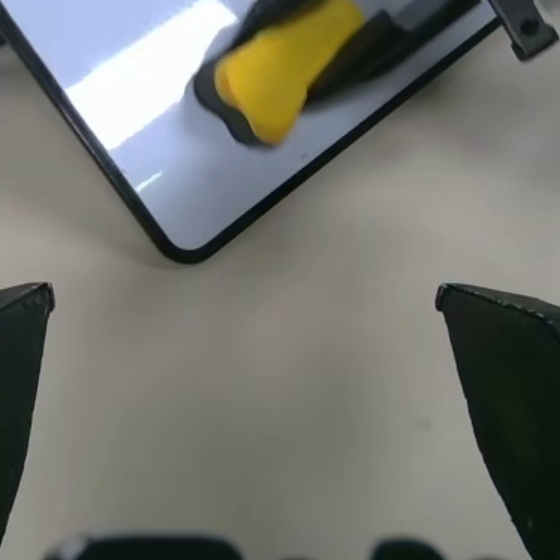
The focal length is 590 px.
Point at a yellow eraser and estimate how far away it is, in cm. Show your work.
Position in the image: (264, 78)
Edges: (240, 111), (351, 0)
Size in pixels = √((351 - 240)² + (111 - 0)²) = 157 px
Actual size ≈ 5.3 cm
Depth = focal length × actual size / size in pixels = 590 × 5.3 / 157 = 19.9 cm
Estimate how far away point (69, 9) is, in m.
0.191
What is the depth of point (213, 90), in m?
0.199
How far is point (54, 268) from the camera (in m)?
0.212
